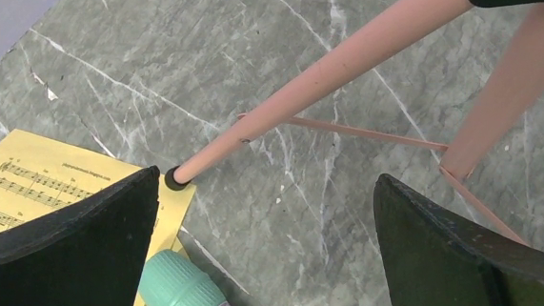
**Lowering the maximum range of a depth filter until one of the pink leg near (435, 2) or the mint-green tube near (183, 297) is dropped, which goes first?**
the mint-green tube

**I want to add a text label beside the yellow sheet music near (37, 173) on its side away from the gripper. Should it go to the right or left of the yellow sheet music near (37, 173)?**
left

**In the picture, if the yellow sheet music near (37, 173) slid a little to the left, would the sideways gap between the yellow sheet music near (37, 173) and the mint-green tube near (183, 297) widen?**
yes

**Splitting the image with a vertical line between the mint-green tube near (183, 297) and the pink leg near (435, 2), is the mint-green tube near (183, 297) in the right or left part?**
left

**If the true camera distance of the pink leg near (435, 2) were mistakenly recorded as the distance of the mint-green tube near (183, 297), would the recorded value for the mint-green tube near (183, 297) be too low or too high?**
too low

